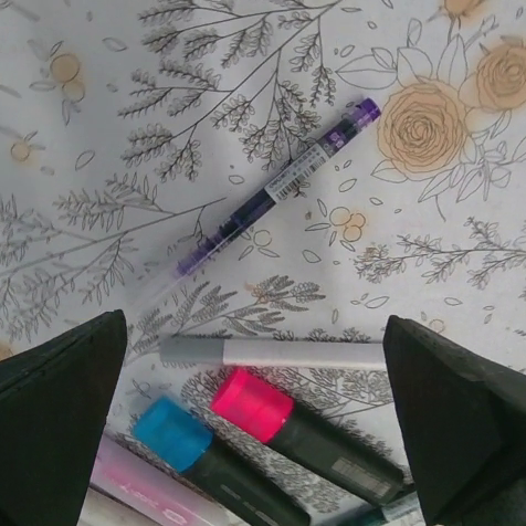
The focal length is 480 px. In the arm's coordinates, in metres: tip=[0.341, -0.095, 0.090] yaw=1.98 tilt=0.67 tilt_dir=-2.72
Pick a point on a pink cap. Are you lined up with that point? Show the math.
Pink cap: at (251, 403)
Where the gripper would land if lowered vertically: (255, 276)
Offset right in the image ≈ -0.003 m
Offset up in the image ≈ -0.059 m
Image right, in the arm's axes = (cos(yaw), sin(yaw)) = (cos(1.98), sin(1.98)) = (-0.398, 0.917)
Image up, in the arm's axes = (-sin(yaw), cos(yaw)) = (-0.917, -0.398)
Move = offset right · image right + offset up · image up = -0.003 · (-0.398, 0.917) + (-0.059) · (-0.917, -0.398) = (0.055, 0.021) m
New position = tip + move = (0.341, -0.095) + (0.055, 0.021) = (0.396, -0.074) m
Distance to move = √(0.055² + 0.021²) = 0.059 m
Lined up (within 0.02 m)? 0.059 ≥ 0.02, so no
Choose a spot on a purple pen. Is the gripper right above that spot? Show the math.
Purple pen: at (277, 190)
Where the gripper would land if lowered vertically: (255, 276)
Offset right in the image ≈ 0.010 m
Offset up in the image ≈ 0.040 m
Image right, in the arm's axes = (cos(yaw), sin(yaw)) = (cos(1.98), sin(1.98)) = (-0.398, 0.917)
Image up, in the arm's axes = (-sin(yaw), cos(yaw)) = (-0.917, -0.398)
Move = offset right · image right + offset up · image up = 0.010 · (-0.398, 0.917) + 0.040 · (-0.917, -0.398) = (-0.041, -0.007) m
New position = tip + move = (0.341, -0.095) + (-0.041, -0.007) = (0.300, -0.102) m
Distance to move = √((-0.041)² + (-0.007)²) = 0.042 m
Lined up (within 0.02 m)? 0.042 ≥ 0.02, so no
